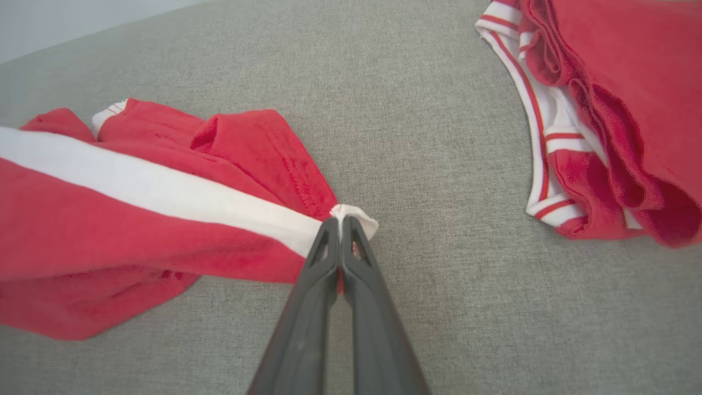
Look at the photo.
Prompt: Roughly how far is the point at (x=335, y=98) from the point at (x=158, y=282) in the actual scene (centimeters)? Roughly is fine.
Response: 16

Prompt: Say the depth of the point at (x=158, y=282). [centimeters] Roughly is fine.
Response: 15

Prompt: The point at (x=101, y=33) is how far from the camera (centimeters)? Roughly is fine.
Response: 32

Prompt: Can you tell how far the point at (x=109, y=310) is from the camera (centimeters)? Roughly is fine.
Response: 14

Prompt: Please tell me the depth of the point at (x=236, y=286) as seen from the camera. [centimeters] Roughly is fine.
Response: 15

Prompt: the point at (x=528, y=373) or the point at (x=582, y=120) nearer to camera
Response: point at (x=528, y=373)

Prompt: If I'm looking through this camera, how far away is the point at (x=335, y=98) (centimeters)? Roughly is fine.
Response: 19

